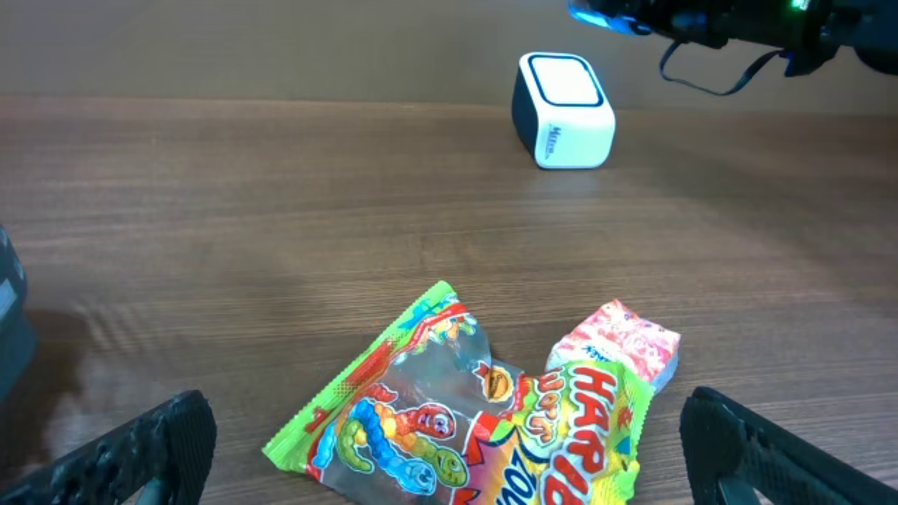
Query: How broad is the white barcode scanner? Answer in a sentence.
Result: It measures about 11.0 cm.
